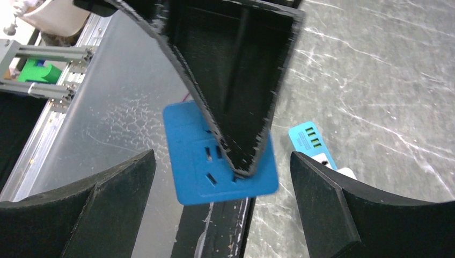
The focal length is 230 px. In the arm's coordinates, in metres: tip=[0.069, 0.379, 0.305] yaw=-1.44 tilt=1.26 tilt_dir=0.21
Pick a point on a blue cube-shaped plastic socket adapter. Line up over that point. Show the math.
Blue cube-shaped plastic socket adapter: pixel (207, 184)
Where the gripper would land: (222, 157)
Offset right in the picture ≈ -0.004 m
Offset up in the picture ≈ -0.019 m
Picture right, in the arm's axes = (cos(yaw), sin(yaw)) = (cos(-1.44), sin(-1.44)) = (0.130, -0.991)
Picture up, in the arm's axes = (-sin(yaw), cos(yaw)) = (0.991, 0.130)
Move = offset right * picture right + offset up * picture up = -0.004 * (0.130, -0.991) + (-0.019) * (0.991, 0.130) = (-0.019, 0.001) m
New position = tip + move = (0.069, 0.379) + (-0.019, 0.001) = (0.050, 0.380) m
Distance to move = sqrt((-0.019)^2 + 0.001^2) = 0.019 m
Already lined up (within 0.02 m)? 0.019 < 0.02, so yes
